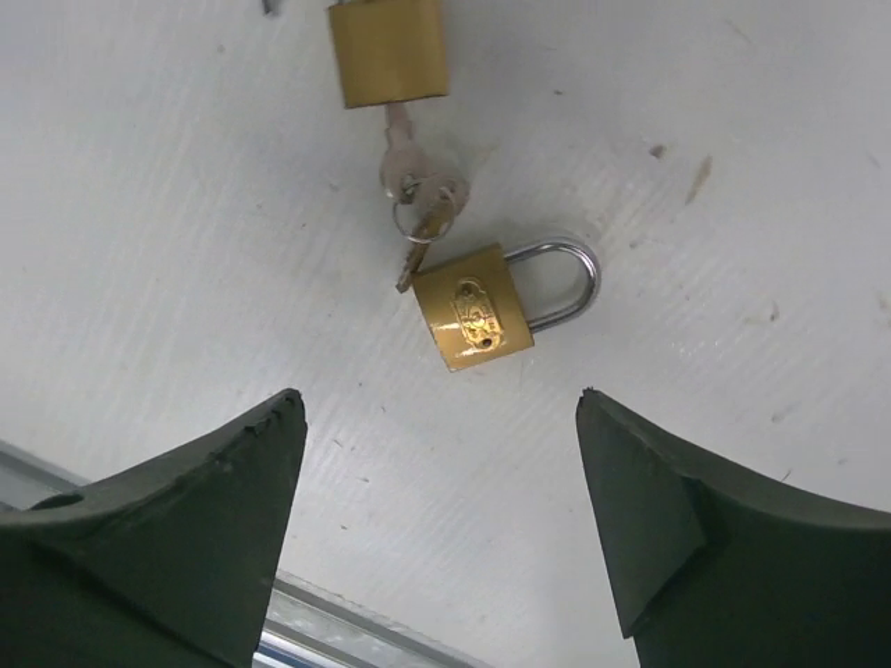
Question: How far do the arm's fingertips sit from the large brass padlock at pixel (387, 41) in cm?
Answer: 9.8

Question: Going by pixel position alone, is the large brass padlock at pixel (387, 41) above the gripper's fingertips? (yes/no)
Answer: Yes.

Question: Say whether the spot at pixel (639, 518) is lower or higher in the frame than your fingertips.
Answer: Lower.

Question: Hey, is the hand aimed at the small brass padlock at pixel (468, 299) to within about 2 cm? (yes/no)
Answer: Yes.

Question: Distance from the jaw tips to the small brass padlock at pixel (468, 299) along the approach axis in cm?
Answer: 3.9

